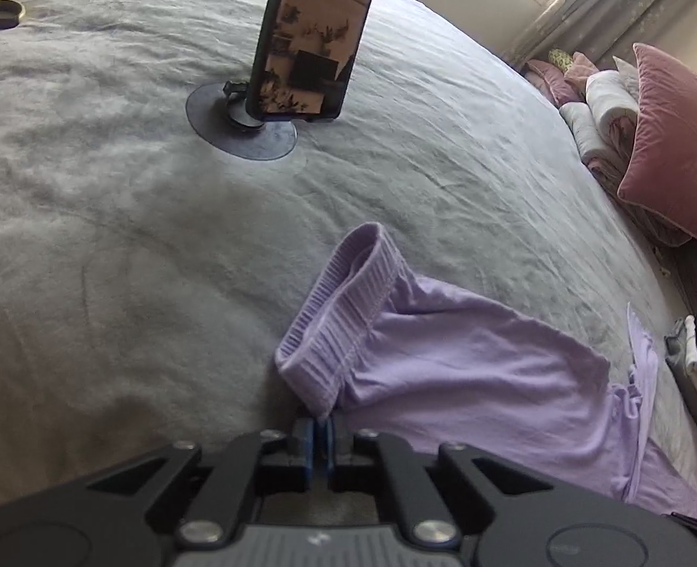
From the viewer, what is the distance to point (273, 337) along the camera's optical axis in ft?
0.590

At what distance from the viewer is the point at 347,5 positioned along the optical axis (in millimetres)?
207

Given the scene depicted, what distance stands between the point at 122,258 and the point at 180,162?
0.081 m

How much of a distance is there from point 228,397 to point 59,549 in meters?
0.111

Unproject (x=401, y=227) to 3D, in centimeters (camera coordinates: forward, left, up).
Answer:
(28.3, -3.8, 4.0)

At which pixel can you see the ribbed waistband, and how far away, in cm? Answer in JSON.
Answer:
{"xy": [344, 313], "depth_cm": 18.0}

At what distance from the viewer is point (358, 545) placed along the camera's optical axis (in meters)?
0.053

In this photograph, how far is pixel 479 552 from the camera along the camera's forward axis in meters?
0.050

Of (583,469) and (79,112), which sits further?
(583,469)

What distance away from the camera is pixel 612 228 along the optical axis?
2.482 ft

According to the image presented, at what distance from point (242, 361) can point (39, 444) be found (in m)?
0.093

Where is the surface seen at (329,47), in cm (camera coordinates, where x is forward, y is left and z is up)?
(21.9, 0.9, 14.8)

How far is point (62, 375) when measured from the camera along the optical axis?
120 millimetres

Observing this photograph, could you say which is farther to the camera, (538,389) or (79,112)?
(538,389)

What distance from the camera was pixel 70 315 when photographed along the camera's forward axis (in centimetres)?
13.1

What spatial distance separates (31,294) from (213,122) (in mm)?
177

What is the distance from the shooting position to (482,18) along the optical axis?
6.623 feet

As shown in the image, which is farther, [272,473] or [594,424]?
[594,424]

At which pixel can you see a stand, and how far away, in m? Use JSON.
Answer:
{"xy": [269, 140], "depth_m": 0.273}
